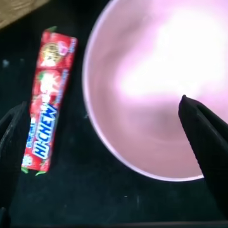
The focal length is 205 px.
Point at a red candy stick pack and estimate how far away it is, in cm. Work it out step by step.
Location: (47, 126)
Opposite edges: (32, 169), (60, 33)
Span in pixels = sqrt((60 - 32)^2 + (169 - 33)^2) = 139 px
Actual span ≈ 12.4 cm
Distance from the camera = focal length * actual span / span in pixels = 205 * 12.4 / 139 = 18.3 cm
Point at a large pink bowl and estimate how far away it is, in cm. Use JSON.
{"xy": [180, 82], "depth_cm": 19.9}
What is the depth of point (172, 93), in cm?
20.1
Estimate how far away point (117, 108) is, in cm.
19.3
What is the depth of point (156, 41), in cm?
19.2
